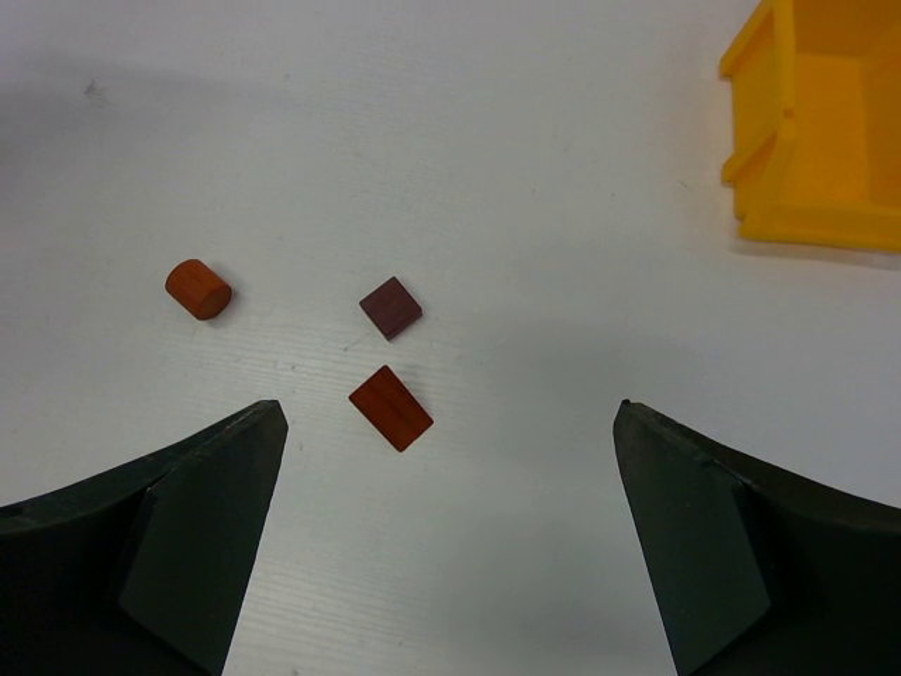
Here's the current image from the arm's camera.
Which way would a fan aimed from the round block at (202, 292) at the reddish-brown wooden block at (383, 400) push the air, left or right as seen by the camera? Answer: right
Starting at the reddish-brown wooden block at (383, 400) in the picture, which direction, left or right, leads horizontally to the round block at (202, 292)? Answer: left
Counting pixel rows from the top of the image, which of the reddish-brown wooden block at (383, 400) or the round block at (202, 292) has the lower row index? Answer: the round block
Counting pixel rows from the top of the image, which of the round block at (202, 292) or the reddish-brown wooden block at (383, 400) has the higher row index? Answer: the reddish-brown wooden block
